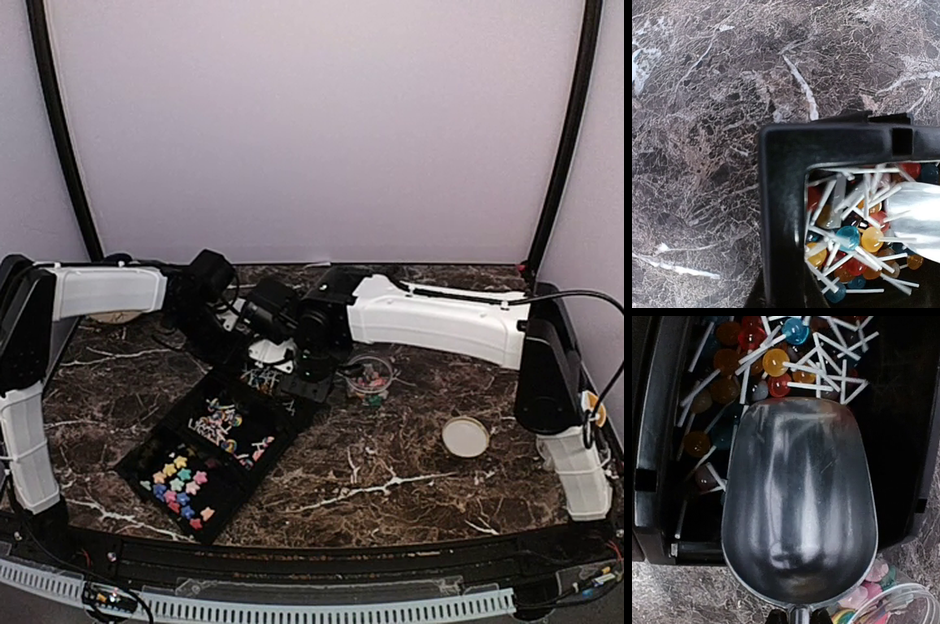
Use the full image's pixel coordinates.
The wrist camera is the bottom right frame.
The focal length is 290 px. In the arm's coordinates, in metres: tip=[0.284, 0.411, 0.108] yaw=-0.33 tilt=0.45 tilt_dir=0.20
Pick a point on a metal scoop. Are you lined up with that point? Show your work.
Metal scoop: at (798, 500)
Where the gripper would land: (742, 528)
Gap right in the picture ≈ 0.010 m
Gap up in the picture ≈ 0.037 m
Picture right, in the arm's axes = (cos(yaw), sin(yaw)) = (cos(-0.33), sin(-0.33)) = (0.946, -0.324)
Picture up, in the arm's axes = (-sin(yaw), cos(yaw)) = (0.324, 0.946)
Move = gap right × picture right + gap up × picture up = 0.010 × (0.946, -0.324) + 0.037 × (0.324, 0.946) = (0.021, 0.032) m
New position = tip + move = (0.284, 0.411) + (0.021, 0.032) = (0.305, 0.443) m
Distance to move = √(0.021² + 0.032²) = 0.038 m
Lined up (within 0.02 m)? 0.038 ≥ 0.02, so no
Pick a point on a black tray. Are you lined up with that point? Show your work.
Black tray: at (938, 400)
Where the gripper would land: (742, 528)
Gap right in the picture ≈ 0.073 m
Gap up in the picture ≈ 0.078 m
Picture right, in the arm's axes = (cos(yaw), sin(yaw)) = (cos(-0.33), sin(-0.33)) = (0.946, -0.324)
Picture up, in the arm's axes = (-sin(yaw), cos(yaw)) = (0.324, 0.946)
Move = gap right × picture right + gap up × picture up = 0.073 × (0.946, -0.324) + 0.078 × (0.324, 0.946) = (0.094, 0.050) m
New position = tip + move = (0.284, 0.411) + (0.094, 0.050) = (0.378, 0.461) m
Distance to move = √(0.094² + 0.050²) = 0.106 m
Lined up (within 0.02 m)? 0.106 ≥ 0.02, so no
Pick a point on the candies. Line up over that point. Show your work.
Candies: at (763, 350)
Where the gripper would land: (742, 528)
Gap right in the picture ≈ 0.011 m
Gap up in the picture ≈ 0.104 m
Picture right, in the arm's axes = (cos(yaw), sin(yaw)) = (cos(-0.33), sin(-0.33)) = (0.946, -0.324)
Picture up, in the arm's axes = (-sin(yaw), cos(yaw)) = (0.324, 0.946)
Move = gap right × picture right + gap up × picture up = 0.011 × (0.946, -0.324) + 0.104 × (0.324, 0.946) = (0.044, 0.095) m
New position = tip + move = (0.284, 0.411) + (0.044, 0.095) = (0.328, 0.506) m
Distance to move = √(0.044² + 0.095²) = 0.105 m
Lined up before the move (within 0.02 m)? 0.105 ≥ 0.02, so no
